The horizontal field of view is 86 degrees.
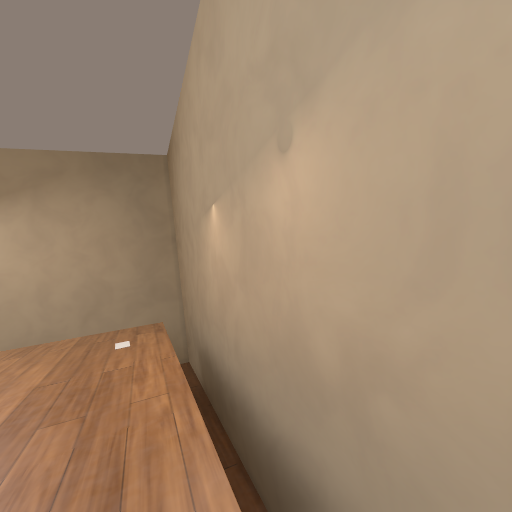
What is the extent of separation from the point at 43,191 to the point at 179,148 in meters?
1.640

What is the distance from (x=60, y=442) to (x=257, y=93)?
50.38 inches

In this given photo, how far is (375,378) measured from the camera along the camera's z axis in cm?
58.3

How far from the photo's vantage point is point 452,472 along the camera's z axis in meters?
0.448

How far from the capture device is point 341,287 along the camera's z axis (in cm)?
65.5

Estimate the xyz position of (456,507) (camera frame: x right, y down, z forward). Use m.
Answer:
(0.326, 0.409, 0.448)

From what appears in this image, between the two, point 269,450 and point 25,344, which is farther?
point 25,344

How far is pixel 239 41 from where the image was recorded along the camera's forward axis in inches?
41.80

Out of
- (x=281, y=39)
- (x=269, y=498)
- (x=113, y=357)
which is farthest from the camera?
(x=113, y=357)

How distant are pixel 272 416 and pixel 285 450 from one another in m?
0.124

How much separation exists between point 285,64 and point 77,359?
73.18 inches

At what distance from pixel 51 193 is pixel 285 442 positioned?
331.8 cm

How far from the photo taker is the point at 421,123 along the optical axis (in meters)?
0.439

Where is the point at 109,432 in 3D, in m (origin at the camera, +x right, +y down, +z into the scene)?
(-0.452, 0.544, 0.850)

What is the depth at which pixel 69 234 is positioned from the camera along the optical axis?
3.016 m

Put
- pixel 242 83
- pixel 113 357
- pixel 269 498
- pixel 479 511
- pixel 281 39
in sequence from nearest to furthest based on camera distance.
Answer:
pixel 479 511 → pixel 281 39 → pixel 242 83 → pixel 269 498 → pixel 113 357

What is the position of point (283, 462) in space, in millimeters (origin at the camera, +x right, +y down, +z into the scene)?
(107, 800, 1068)

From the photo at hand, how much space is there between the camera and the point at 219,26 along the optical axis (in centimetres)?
125.0

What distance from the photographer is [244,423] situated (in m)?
1.499

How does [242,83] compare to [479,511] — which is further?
[242,83]

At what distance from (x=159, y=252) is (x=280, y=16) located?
9.633 ft

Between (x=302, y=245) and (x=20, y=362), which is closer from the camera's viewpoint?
(x=302, y=245)

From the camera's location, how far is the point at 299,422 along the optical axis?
916mm
